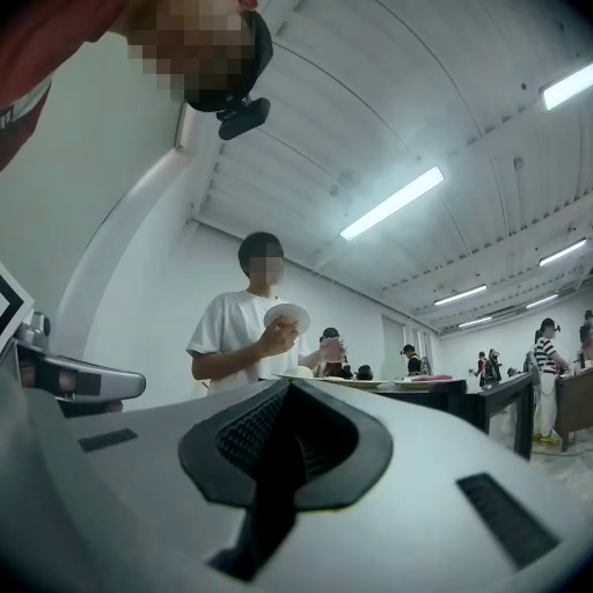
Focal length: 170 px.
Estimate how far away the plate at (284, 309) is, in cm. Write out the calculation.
Actual size ~ 13.8 cm
Edges: (266, 312), (309, 321)
Size in pixels = sqrt((309 - 266)**2 + (321 - 312)**2) = 44 px
Distance = focal length * actual size / size in pixels = 170 * 13.8 / 44 = 53.3 cm
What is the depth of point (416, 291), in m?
3.272
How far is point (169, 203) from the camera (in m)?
1.160
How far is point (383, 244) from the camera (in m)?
2.398
